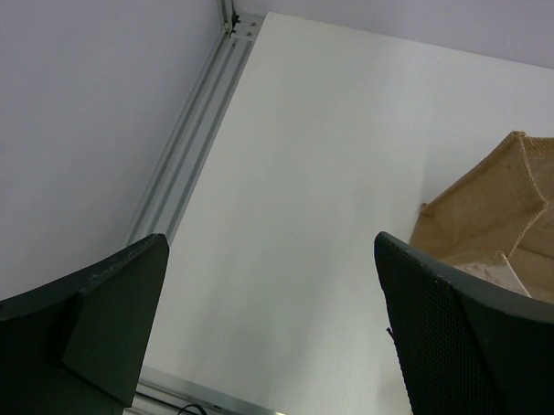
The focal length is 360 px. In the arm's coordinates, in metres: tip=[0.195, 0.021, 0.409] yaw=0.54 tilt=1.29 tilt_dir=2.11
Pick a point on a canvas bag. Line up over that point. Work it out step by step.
Canvas bag: at (495, 214)
Spot straight below the gripper: (274, 323)
Offset right in the picture ≈ 0.236 m
Offset up in the picture ≈ 0.093 m
Picture right, in the arm's axes = (cos(yaw), sin(yaw)) = (cos(0.54), sin(0.54)) = (0.858, 0.514)
Picture up, in the arm's axes = (-sin(yaw), cos(yaw)) = (-0.514, 0.858)
Move = offset right · picture right + offset up · picture up = 0.236 · (0.858, 0.514) + 0.093 · (-0.514, 0.858) = (0.155, 0.201) m
Target = tip + move = (0.195, 0.021) + (0.155, 0.201) = (0.350, 0.222) m
Length of the move = √(0.155² + 0.201²) = 0.254 m
Already lined up (within 0.02 m)? 0.254 ≥ 0.02, so no
